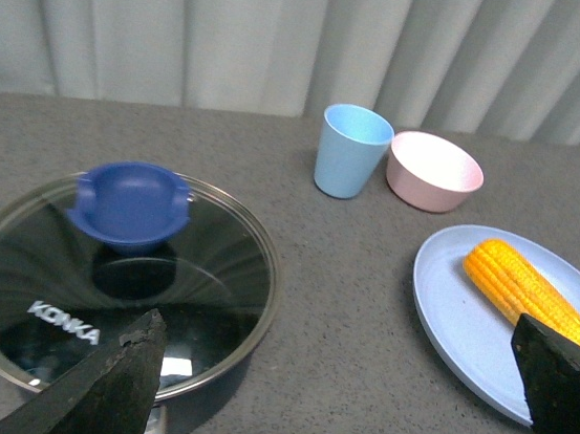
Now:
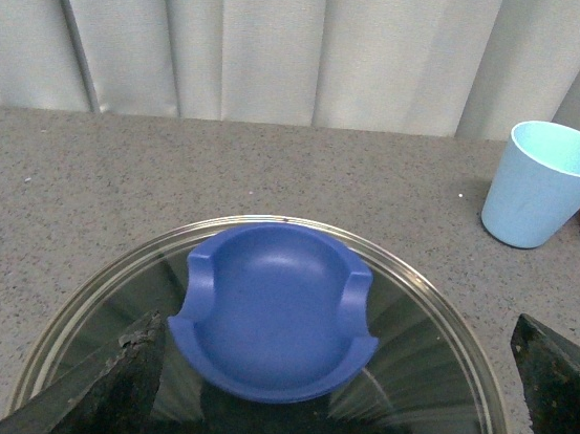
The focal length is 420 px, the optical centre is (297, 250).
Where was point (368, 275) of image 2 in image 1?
[187, 188]
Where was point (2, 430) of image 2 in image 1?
on the gripper
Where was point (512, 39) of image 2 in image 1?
[337, 40]
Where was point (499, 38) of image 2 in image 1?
[328, 39]
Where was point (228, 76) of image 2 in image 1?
[101, 60]
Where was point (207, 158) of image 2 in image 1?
[87, 133]
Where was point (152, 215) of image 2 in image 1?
[40, 179]
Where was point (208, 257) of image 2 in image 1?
[90, 181]
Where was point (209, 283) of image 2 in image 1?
[92, 195]
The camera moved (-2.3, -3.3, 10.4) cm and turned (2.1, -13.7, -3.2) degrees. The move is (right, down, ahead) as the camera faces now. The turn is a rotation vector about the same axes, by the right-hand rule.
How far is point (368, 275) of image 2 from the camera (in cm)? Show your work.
Match in image 1: (187, 188)
Lens distortion: small
With the camera's turn undone = (187, 188) rotated by (-2.1, 13.7, 3.2) degrees = (293, 202)
Disparity in x = 293 − 368 = -75 px
Pixels from centre = 293 − 297 = -4 px
Depth = (focal length × move right − pixels from centre × move ahead) / disparity = (420 × (-2.3) − (-4) × 10.4) / (-75) = (-966 − (-41.6)) / (-75) = -924.4 / (-75) = 12.3 cm
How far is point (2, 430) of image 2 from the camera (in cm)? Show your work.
Match in image 1: it moves with the camera, so can't triangulate
Depth by eye ≈ 6.3 cm
